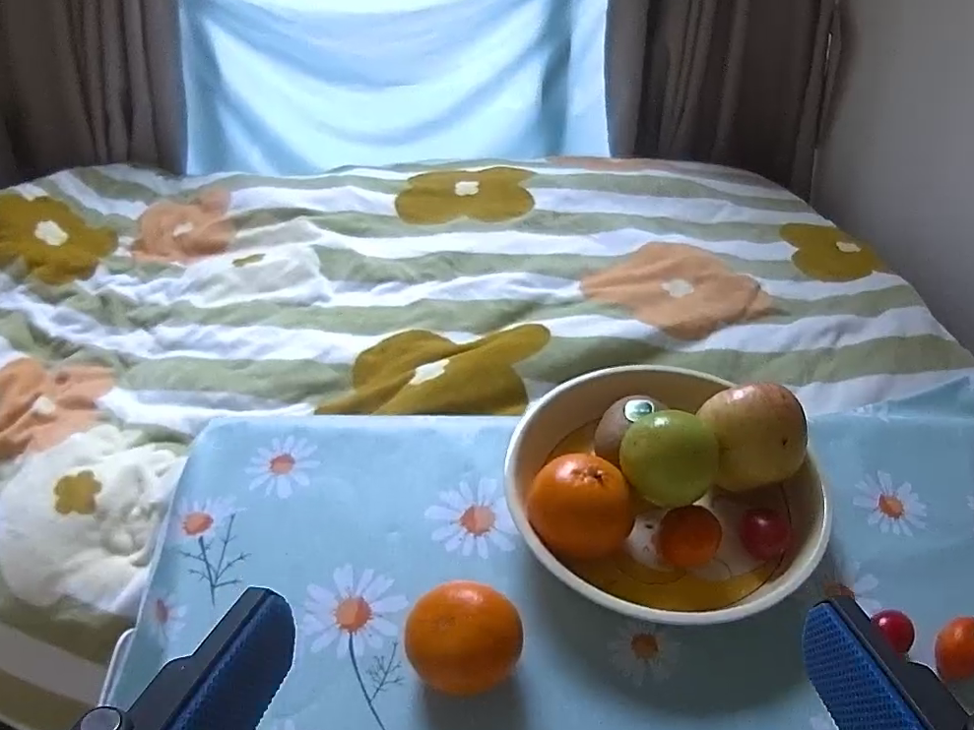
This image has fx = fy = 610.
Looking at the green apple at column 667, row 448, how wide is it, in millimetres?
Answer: 53
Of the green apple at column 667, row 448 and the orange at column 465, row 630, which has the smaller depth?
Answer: orange
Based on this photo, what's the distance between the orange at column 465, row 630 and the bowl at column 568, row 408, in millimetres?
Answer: 181
